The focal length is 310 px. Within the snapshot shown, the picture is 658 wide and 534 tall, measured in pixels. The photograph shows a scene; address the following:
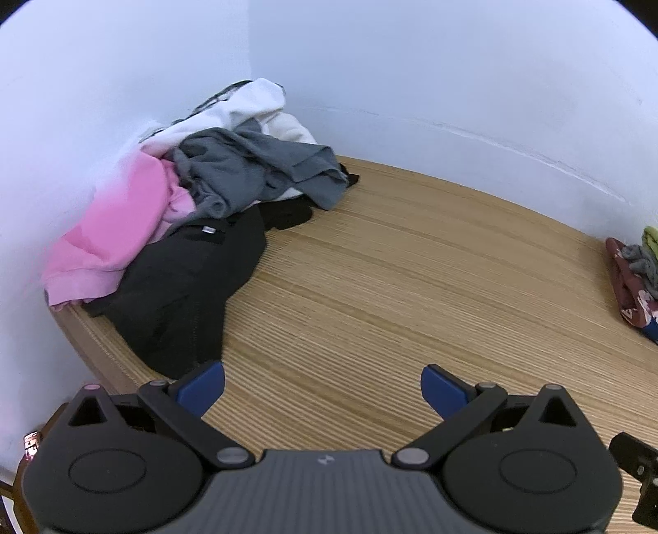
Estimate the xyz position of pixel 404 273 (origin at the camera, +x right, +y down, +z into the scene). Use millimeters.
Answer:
(135, -26, 513)

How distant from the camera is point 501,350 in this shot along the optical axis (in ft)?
1.283

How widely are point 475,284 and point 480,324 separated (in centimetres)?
9.6

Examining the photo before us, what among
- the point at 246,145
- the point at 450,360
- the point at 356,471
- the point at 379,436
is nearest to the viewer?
the point at 356,471

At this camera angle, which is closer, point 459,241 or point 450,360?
point 450,360

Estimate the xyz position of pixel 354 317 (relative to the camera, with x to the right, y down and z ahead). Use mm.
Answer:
(42, 42, 441)

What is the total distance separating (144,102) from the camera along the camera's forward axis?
58.8 centimetres

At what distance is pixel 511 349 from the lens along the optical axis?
0.392 metres

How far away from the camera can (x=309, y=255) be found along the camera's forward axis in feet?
1.819

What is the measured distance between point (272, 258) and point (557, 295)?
21.89 inches

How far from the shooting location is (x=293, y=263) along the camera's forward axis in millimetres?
534

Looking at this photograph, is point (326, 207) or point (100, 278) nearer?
point (100, 278)

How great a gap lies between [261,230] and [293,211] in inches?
4.55

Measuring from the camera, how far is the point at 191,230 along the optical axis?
46.6 centimetres

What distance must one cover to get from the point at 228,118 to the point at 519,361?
0.697 metres

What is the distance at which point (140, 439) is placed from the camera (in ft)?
0.189

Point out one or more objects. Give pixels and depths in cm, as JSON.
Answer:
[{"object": "unfolded clothes", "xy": [198, 197], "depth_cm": 51.5}]

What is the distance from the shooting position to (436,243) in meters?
0.586
